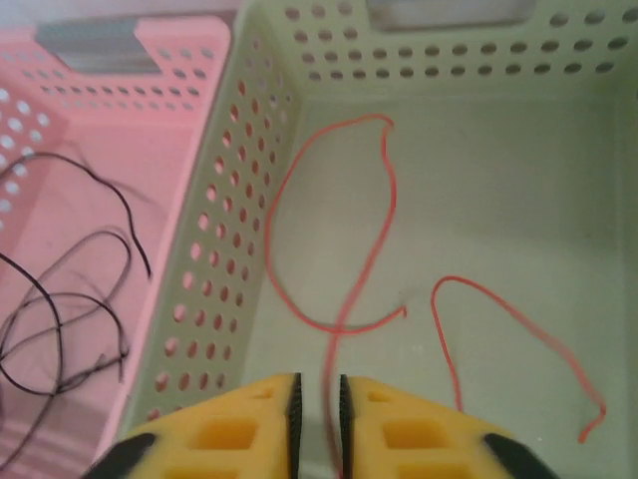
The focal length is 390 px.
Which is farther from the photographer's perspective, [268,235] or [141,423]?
[268,235]

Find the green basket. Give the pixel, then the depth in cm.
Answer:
[558, 70], 20.8 cm

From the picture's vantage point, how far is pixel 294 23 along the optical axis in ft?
0.712

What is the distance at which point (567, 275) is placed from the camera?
19.6 cm

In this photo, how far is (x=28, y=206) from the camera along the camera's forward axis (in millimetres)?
304

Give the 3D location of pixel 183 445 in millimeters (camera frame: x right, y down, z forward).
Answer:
(-21, 32, 62)

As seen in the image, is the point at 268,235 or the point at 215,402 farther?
the point at 268,235

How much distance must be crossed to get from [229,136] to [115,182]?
0.468 feet

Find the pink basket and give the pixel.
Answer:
(60, 110)

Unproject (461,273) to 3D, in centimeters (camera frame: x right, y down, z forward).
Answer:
(7.6, 1.7, 21.1)

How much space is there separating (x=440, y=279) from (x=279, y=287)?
0.303ft

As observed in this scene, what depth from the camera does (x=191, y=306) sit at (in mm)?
183

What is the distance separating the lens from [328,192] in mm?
246

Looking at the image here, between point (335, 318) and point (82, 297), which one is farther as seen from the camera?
point (82, 297)

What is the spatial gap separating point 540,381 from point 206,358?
0.163m

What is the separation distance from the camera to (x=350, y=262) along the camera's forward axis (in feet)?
0.751

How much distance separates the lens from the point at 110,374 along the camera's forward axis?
0.248 meters

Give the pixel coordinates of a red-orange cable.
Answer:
(393,192)

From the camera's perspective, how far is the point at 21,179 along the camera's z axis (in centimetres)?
29.9

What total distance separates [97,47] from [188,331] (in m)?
0.188
